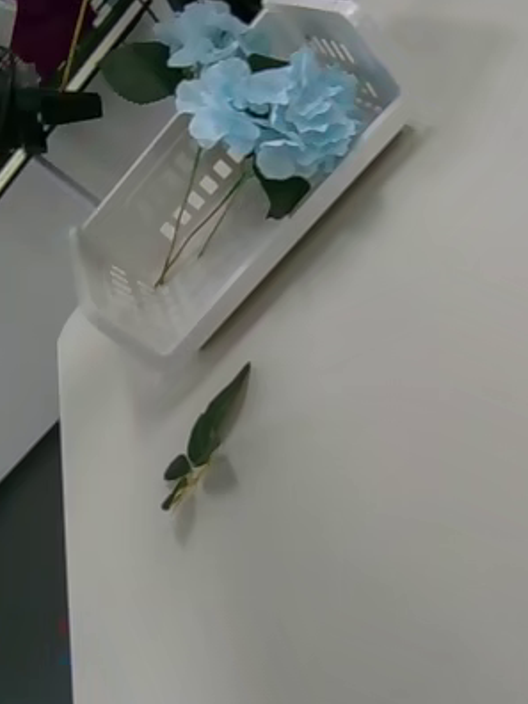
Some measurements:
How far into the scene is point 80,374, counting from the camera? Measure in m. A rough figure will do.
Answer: Roughly 0.93 m.
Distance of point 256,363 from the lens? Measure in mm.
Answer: Roughly 628 mm.
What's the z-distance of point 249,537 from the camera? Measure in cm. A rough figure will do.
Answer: Roughly 50 cm.
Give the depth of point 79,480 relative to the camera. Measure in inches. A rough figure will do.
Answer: Roughly 30 in.
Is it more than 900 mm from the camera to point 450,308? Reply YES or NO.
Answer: NO.
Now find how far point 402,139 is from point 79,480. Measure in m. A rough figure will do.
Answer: Roughly 0.49 m.
